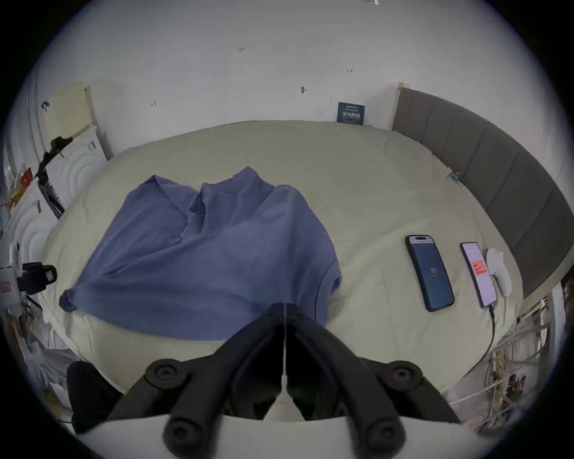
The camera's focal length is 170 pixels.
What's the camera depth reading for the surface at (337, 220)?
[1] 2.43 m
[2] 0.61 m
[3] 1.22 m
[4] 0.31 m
[4] 0.31 m
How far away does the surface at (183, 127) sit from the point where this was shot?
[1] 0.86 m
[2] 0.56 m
[1] 0.86 m
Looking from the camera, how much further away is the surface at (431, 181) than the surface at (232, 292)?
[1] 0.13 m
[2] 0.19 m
[2] 0.19 m
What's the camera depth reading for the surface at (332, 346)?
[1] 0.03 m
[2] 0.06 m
[2] 0.06 m
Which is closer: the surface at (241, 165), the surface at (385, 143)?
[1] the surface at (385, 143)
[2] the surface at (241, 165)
[2] the surface at (241, 165)
